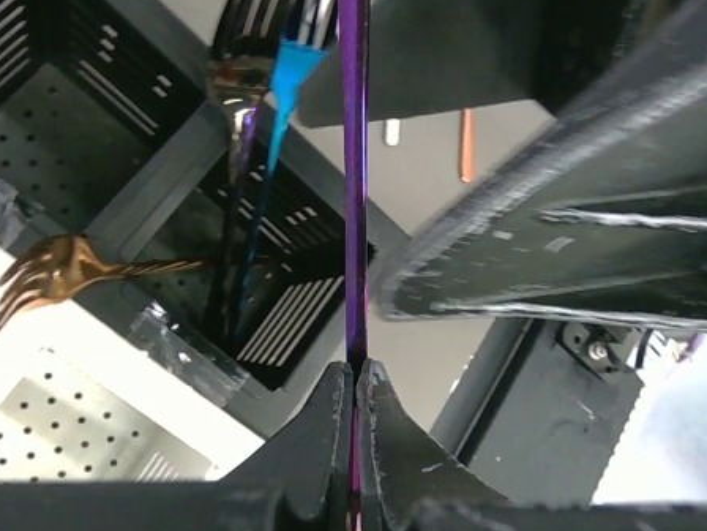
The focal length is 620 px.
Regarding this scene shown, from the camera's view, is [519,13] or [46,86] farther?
[46,86]

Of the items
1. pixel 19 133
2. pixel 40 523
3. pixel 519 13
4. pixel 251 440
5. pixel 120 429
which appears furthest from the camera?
pixel 120 429

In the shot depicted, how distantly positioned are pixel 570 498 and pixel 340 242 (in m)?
0.248

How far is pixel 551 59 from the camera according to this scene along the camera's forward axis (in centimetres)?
19.1

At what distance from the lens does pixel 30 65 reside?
0.965 ft

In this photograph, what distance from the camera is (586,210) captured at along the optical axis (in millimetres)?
113

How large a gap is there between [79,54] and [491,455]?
357mm

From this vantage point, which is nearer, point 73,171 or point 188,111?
point 188,111

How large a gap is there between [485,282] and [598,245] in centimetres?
2.3

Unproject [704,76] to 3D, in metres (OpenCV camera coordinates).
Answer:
(0.053, -0.028, 0.094)

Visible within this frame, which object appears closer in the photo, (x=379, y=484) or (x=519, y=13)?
(x=379, y=484)

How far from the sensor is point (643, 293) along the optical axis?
12.6cm

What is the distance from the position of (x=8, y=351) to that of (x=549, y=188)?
0.591ft

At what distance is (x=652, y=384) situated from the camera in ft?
1.681

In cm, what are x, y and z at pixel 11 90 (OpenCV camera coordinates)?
(-16.5, -8.4, 30.0)

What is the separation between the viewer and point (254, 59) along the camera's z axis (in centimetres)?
22.2

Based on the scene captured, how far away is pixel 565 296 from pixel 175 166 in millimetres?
158

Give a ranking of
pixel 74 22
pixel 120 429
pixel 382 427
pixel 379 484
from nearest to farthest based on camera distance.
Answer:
pixel 379 484
pixel 382 427
pixel 74 22
pixel 120 429

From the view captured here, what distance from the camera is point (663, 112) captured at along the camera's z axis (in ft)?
0.339

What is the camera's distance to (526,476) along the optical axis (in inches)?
17.57

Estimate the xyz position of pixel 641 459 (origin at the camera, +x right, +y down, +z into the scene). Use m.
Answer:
(0.242, 0.162, 0.506)

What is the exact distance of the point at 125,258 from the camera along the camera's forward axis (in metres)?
0.220
